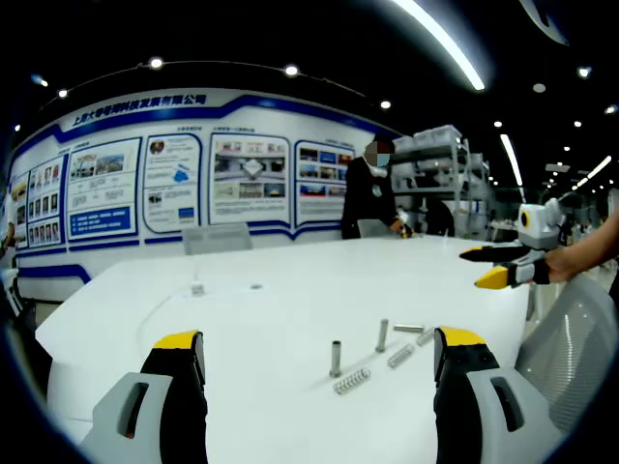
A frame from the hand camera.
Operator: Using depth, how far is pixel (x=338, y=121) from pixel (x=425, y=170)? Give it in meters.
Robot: The distance is about 1.634 m.
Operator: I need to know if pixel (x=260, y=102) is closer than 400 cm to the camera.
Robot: Yep.
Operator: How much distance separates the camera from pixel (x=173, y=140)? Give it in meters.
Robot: Pixel (x=173, y=140) sits about 1.625 m away.
